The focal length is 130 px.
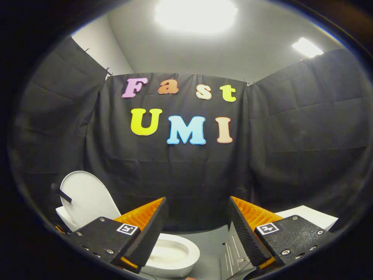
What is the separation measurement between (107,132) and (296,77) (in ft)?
6.063

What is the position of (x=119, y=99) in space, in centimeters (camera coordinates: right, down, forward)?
(-75.7, -51.8, 121.4)

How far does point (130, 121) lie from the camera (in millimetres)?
1177

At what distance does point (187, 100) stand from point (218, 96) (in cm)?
35.8

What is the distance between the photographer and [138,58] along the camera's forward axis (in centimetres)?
211.8

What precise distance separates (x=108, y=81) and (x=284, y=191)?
2.193 metres

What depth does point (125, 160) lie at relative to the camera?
1075 mm

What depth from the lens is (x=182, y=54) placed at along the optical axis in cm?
201.1

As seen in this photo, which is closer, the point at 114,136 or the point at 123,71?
the point at 114,136

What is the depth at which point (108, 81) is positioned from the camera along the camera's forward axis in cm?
123.1

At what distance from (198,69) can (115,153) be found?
8.049 feet

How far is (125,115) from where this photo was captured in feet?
3.880

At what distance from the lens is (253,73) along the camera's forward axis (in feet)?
6.934

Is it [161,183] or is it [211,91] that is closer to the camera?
[161,183]

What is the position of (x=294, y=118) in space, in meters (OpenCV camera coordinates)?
(0.789, -0.197, 0.688)

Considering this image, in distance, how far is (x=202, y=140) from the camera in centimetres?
116.3

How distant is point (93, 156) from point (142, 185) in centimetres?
60.0

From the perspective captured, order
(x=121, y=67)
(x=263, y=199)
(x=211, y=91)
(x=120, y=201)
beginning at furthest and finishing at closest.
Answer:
(x=121, y=67), (x=211, y=91), (x=120, y=201), (x=263, y=199)

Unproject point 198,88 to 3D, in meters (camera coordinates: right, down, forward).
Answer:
(0.122, -0.656, 1.315)

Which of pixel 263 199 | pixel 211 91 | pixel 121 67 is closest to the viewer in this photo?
pixel 263 199

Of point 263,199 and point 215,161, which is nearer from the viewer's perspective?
point 263,199

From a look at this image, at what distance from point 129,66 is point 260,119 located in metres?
2.993

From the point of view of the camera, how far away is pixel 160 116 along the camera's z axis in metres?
1.214
